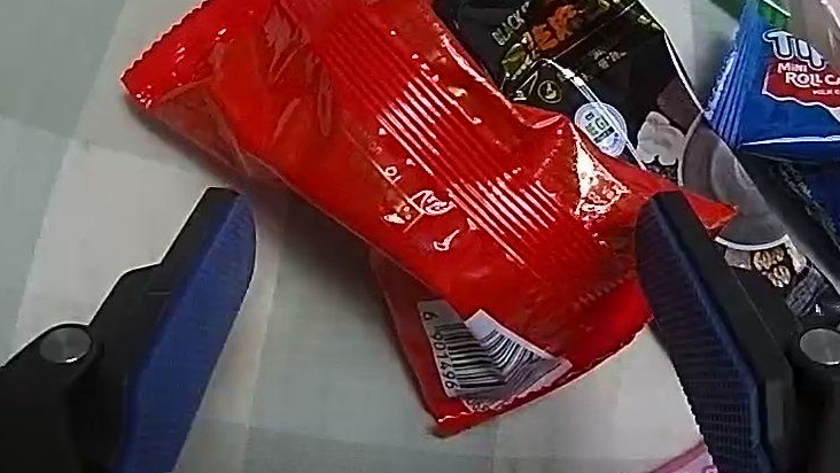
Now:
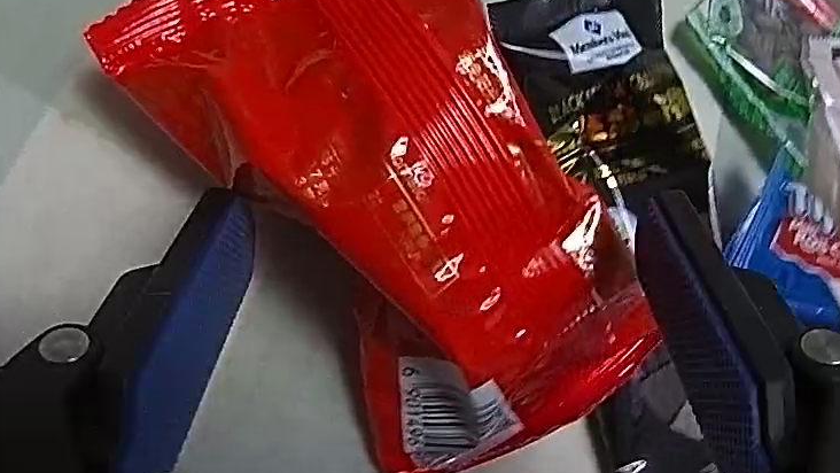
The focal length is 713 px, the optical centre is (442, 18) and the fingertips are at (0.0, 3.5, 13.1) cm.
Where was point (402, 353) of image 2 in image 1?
[418, 299]
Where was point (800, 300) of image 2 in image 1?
[803, 136]
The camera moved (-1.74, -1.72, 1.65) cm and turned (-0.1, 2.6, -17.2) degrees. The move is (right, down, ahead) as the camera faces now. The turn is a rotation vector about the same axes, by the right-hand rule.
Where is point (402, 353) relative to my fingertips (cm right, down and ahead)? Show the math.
Match in image 1: (418, 299)
Lens distortion: too large to triangulate
Depth by eye: about 12.5 cm
Right of the camera: about -0.8 cm
Down from the camera: about 6.4 cm
From the fingertips = (right, down, depth) - fingertips = (-0.8, 6.4, 12.5) - (0.0, 3.5, 13.1) = (-0.8, 2.9, -0.6) cm
Is that point where the fingertips would close? no
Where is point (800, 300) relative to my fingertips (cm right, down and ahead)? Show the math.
Match in image 1: (803, 136)
Lens distortion: too large to triangulate
Depth by eye: about 15.6 cm
Right of the camera: about 9.2 cm
Down from the camera: about 7.2 cm
From the fingertips = (right, down, depth) - fingertips = (9.2, 7.2, 15.6) - (0.0, 3.5, 13.1) = (9.2, 3.7, 2.5) cm
Is that point where the fingertips would close? no
